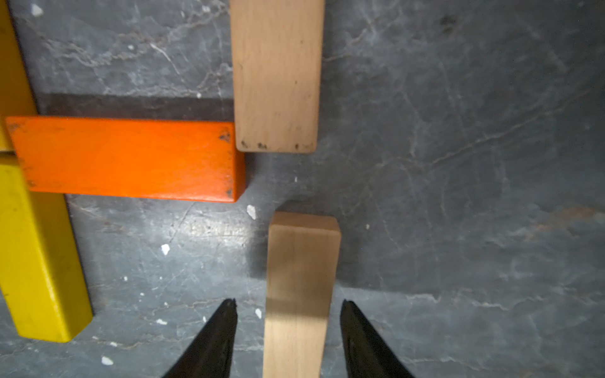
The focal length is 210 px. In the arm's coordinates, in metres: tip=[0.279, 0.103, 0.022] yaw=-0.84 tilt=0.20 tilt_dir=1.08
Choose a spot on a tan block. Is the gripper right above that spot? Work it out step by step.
Tan block: pixel (301, 278)
Spot straight below the gripper: (292, 310)
Gap right in the picture: about 0.004 m
Gap up in the picture: about 0.017 m
Picture right, in the arm's axes = (cos(yaw), sin(yaw)) = (cos(-0.84), sin(-0.84)) = (0.667, -0.745)
Picture up, in the arm's axes = (-sin(yaw), cos(yaw)) = (0.745, 0.667)
Move = gap right * picture right + gap up * picture up = 0.004 * (0.667, -0.745) + 0.017 * (0.745, 0.667) = (0.015, 0.008) m
Goal = tip + move = (0.279, 0.103) + (0.015, 0.008) = (0.294, 0.111) m
Length of the move = sqrt(0.015^2 + 0.008^2) = 0.017 m
Lined up (within 0.02 m)? 0.017 < 0.02, so yes
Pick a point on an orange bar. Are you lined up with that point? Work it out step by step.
Orange bar: pixel (128, 160)
Spot straight below the gripper: (292, 310)
Gap right in the picture: about -0.065 m
Gap up in the picture: about 0.062 m
Picture right, in the arm's axes = (cos(yaw), sin(yaw)) = (cos(-0.84), sin(-0.84)) = (0.667, -0.745)
Picture up, in the arm's axes = (-sin(yaw), cos(yaw)) = (0.745, 0.667)
Move = gap right * picture right + gap up * picture up = -0.065 * (0.667, -0.745) + 0.062 * (0.745, 0.667) = (0.003, 0.090) m
Goal = tip + move = (0.279, 0.103) + (0.003, 0.090) = (0.282, 0.193) m
Length of the move = sqrt(0.003^2 + 0.090^2) = 0.090 m
Lined up (within 0.02 m)? 0.090 >= 0.02, so no
